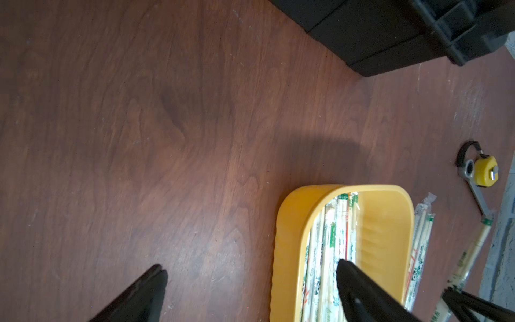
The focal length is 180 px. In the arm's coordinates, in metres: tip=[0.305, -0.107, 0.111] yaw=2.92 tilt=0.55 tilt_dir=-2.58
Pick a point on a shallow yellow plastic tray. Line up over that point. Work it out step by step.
Shallow yellow plastic tray: at (385, 222)
Where the gripper would land: (215, 207)
Gap right in the image ≈ 0.211 m
Gap up in the image ≈ -0.035 m
Image right, in the arm's axes = (cos(yaw), sin(yaw)) = (cos(2.92), sin(2.92)) = (-0.976, 0.220)
Image up, in the arm's axes = (-sin(yaw), cos(yaw)) = (-0.220, -0.976)
Move = gap right × image right + gap up × image up = 0.211 × (-0.976, 0.220) + (-0.035) × (-0.220, -0.976) = (-0.198, 0.081) m
Goal = tip + move = (0.305, -0.107) + (-0.198, 0.081) = (0.107, -0.026) m
Distance to move = √((-0.198)² + 0.081²) = 0.214 m
Lined up before moving (within 0.02 m)? 0.214 ≥ 0.02, so no
